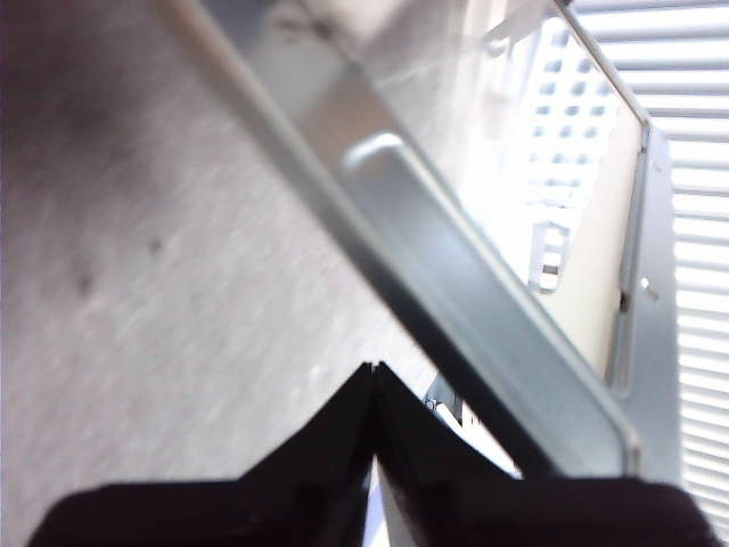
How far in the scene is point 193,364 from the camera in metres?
0.180

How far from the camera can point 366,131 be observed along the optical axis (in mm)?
152

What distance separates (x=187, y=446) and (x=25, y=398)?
68 mm

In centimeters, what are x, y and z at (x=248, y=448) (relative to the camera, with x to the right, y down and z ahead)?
(-5.3, 7.4, 22.0)

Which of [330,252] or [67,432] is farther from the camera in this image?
[330,252]

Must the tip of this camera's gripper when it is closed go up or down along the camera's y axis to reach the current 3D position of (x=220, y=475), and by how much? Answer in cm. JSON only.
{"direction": "down", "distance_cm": 5.0}

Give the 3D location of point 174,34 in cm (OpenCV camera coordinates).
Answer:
(-5.6, -6.8, 14.7)

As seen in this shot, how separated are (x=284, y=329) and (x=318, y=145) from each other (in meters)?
0.115

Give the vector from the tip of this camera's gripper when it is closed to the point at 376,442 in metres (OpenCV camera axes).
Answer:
(0.000, 0.008, -0.008)

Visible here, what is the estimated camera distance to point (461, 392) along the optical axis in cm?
12.5

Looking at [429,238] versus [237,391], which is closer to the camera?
[429,238]

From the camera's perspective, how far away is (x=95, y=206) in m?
0.136

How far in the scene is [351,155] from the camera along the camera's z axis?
138mm

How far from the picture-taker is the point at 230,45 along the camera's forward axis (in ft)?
0.447

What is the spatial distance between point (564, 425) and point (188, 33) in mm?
141

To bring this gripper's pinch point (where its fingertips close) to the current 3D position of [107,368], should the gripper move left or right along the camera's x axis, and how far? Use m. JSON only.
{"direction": "left", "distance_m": 0.077}

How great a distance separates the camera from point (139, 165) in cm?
14.6

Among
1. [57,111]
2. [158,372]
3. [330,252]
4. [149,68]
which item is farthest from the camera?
[330,252]

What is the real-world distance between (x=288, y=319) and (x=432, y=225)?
0.352 feet

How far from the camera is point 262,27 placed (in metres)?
0.154

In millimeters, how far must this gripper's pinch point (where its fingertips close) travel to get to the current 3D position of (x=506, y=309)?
45

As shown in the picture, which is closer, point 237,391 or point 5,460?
point 5,460

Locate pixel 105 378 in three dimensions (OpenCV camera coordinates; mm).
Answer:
(-76, 30, 149)

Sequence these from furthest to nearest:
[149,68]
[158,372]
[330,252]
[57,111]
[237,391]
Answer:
[330,252], [237,391], [158,372], [149,68], [57,111]

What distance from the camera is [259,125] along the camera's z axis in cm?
13.0

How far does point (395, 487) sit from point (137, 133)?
116mm

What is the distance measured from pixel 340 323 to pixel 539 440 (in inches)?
6.57
